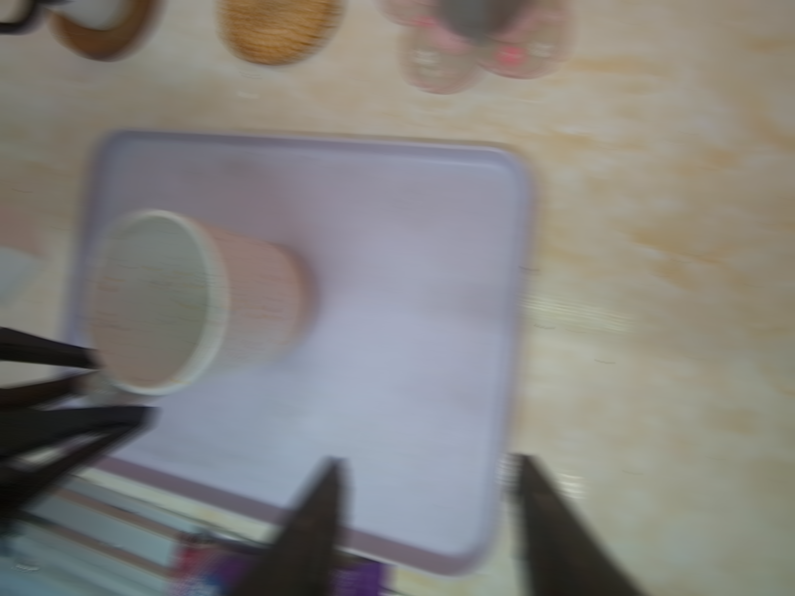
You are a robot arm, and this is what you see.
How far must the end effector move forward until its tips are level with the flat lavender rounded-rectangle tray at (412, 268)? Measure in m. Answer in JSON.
{"value_m": 0.162}

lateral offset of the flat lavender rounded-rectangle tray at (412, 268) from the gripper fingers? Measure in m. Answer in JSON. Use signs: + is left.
{"left_m": 0.010}

